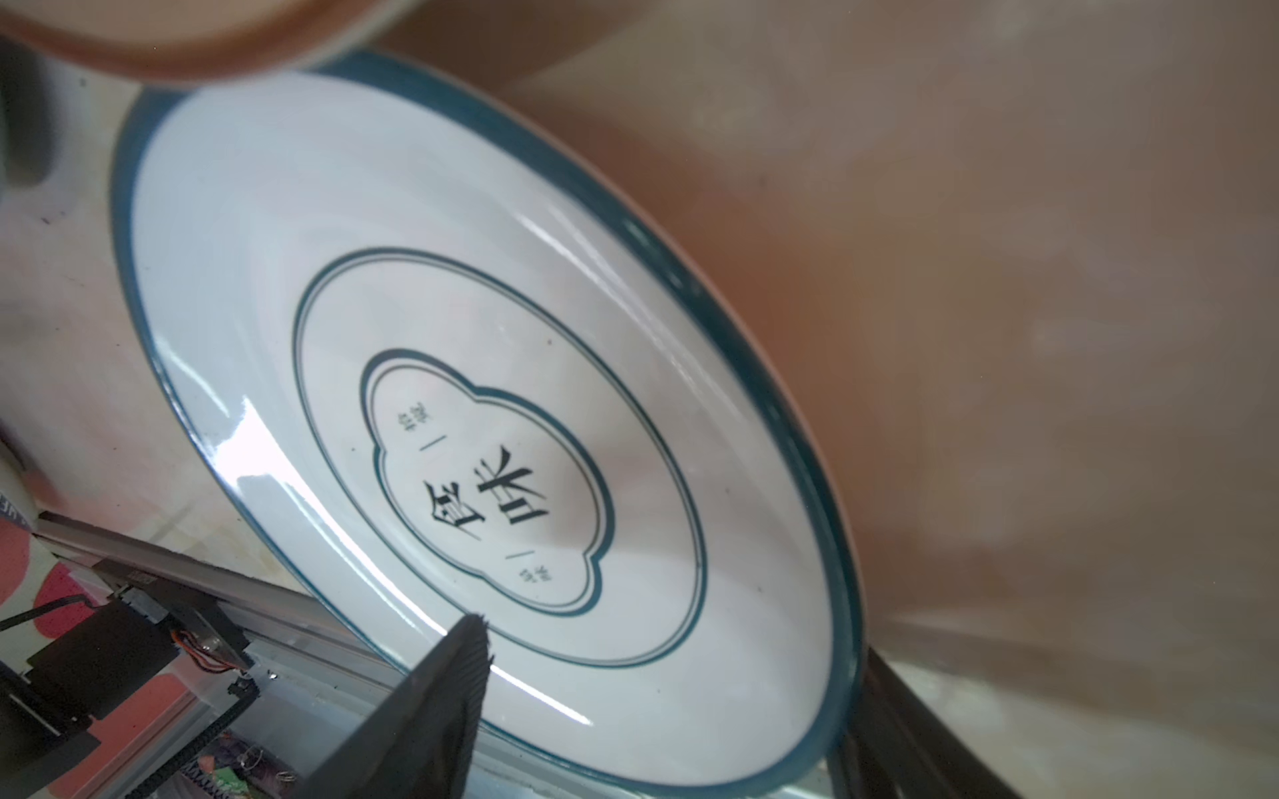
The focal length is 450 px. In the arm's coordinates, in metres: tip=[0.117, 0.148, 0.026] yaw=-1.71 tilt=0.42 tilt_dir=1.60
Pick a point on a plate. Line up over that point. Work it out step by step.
Plate: pixel (481, 409)
Where the gripper would land: (654, 605)
Error right in the image: about -0.040 m
Error up in the image: about 0.039 m
Image right, in the arm's axes = (cos(yaw), sin(yaw)) = (cos(-1.71), sin(-1.71)) = (-0.139, -0.990)
Image up, in the arm's axes = (-sin(yaw), cos(yaw)) = (0.990, -0.139)
Move = error right * image right + error up * image up = -0.040 * (-0.139, -0.990) + 0.039 * (0.990, -0.139) = (0.044, 0.034) m
New position = tip + move = (0.117, 0.148) + (0.044, 0.034) = (0.161, 0.182) m
Length of the move = sqrt(0.044^2 + 0.034^2) = 0.056 m
Lined up before the move (within 0.02 m)? 0.056 >= 0.02, so no
